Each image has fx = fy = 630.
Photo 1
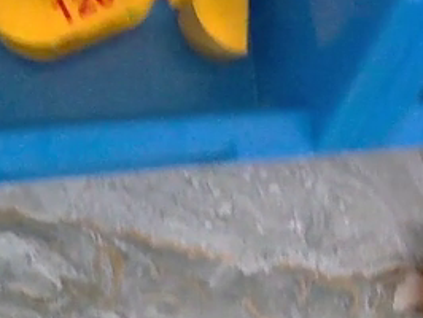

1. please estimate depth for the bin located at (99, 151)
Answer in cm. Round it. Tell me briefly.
It's 19cm away.
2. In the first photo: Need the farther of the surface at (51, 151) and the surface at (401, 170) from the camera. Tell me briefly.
The surface at (401, 170), I'd say.
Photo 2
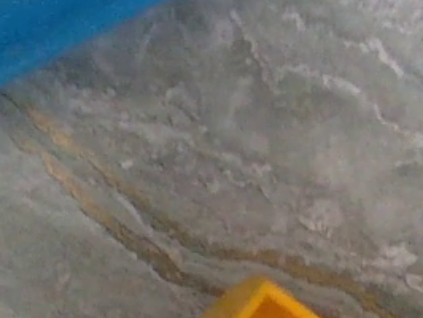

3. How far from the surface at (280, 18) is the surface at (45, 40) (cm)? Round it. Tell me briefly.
About 4cm, straight-line.
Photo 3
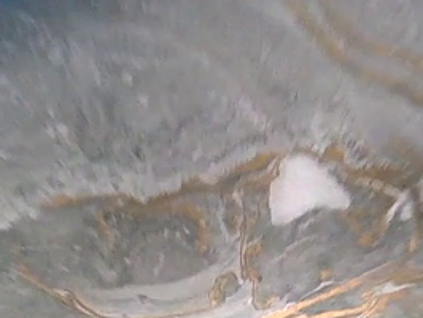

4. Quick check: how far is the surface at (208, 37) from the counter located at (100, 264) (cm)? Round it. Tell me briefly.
The distance is about 7cm.
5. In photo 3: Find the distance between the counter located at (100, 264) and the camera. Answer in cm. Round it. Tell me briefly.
About 16cm.
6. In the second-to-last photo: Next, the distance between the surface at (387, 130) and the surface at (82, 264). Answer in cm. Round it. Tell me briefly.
It comes to 6cm.
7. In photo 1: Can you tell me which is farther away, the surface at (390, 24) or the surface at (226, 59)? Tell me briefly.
The surface at (226, 59) is the farther one.
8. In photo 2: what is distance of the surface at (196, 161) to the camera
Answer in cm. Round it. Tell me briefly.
That's 11cm.
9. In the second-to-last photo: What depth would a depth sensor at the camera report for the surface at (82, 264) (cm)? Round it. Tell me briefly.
It's 11cm away.
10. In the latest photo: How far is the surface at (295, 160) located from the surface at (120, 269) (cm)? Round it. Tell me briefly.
Just about 5cm.
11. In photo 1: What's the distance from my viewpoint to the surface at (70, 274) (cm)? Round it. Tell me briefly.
Its depth is about 24cm.
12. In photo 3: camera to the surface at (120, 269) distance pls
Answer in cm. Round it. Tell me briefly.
The camera is 16cm from the surface at (120, 269).
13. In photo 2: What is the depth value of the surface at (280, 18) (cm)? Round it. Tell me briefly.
About 10cm.
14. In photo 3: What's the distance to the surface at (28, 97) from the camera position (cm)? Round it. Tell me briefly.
That's 16cm.
